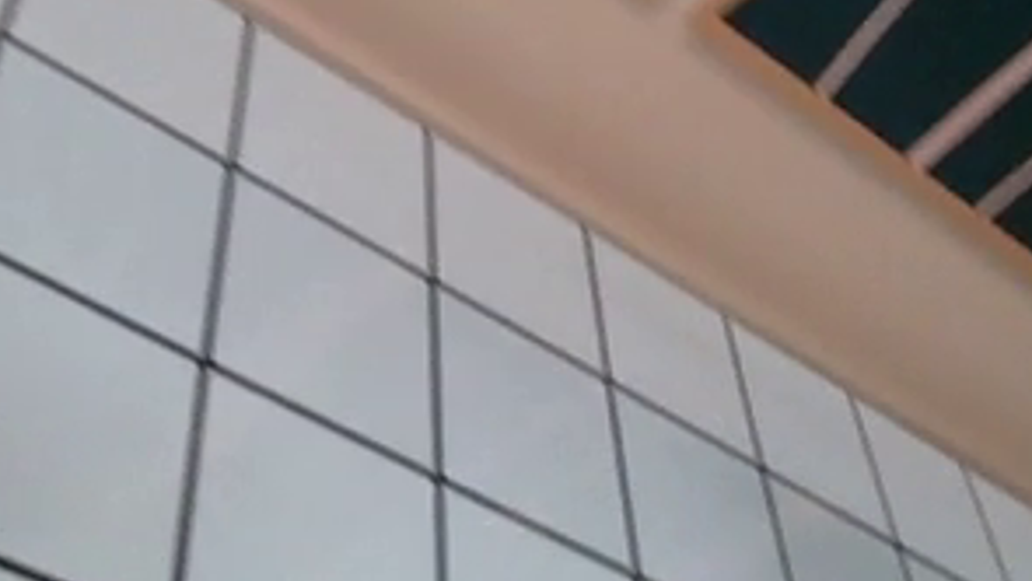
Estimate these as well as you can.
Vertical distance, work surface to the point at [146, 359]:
0.000 metres.
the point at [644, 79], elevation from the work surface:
0.067 metres.
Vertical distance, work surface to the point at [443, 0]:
0.043 metres.
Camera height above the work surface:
0.308 metres.
